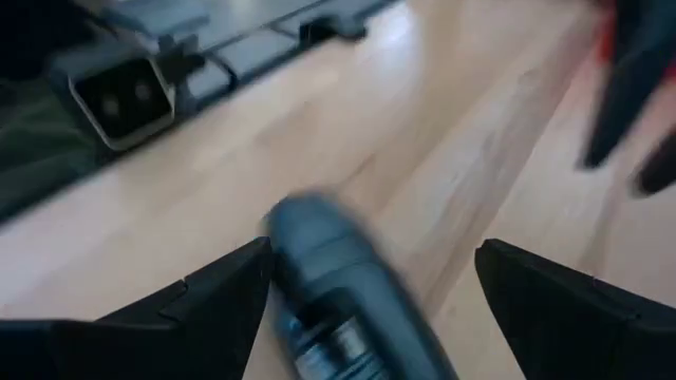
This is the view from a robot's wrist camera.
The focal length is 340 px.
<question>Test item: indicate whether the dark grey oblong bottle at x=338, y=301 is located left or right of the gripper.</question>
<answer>left</answer>
